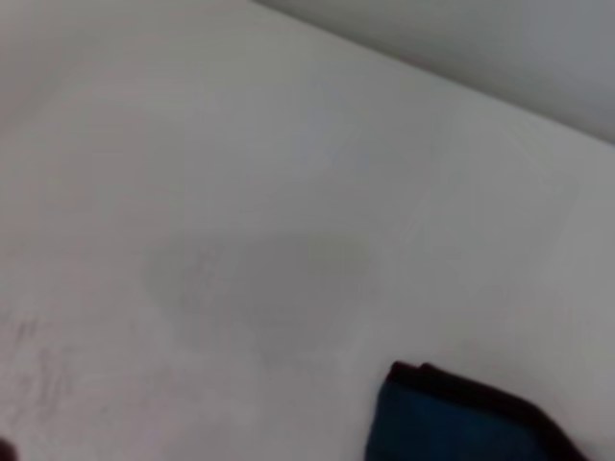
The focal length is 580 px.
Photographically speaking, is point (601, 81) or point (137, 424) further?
point (601, 81)

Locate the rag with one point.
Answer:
(452, 423)

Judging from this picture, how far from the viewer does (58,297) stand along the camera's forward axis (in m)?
0.346

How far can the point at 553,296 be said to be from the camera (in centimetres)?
38.4

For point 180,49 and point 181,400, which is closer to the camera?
point 181,400

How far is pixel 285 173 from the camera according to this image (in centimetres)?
41.1

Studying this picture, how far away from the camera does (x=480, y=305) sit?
0.376 metres

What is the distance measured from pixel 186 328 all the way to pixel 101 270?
6.5cm

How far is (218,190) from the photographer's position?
39.6 cm

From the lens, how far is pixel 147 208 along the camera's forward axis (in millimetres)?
382

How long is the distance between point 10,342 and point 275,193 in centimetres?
18.4

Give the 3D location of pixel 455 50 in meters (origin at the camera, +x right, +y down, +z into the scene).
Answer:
(0.113, -0.145, 0.467)

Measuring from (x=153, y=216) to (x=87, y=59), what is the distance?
0.479 ft

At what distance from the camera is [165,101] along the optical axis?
0.427m

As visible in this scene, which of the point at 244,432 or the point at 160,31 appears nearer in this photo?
the point at 244,432

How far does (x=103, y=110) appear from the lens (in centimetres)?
41.5

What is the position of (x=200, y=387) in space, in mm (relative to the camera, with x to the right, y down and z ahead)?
(-64, 88, 331)

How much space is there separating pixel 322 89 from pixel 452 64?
11.3 centimetres
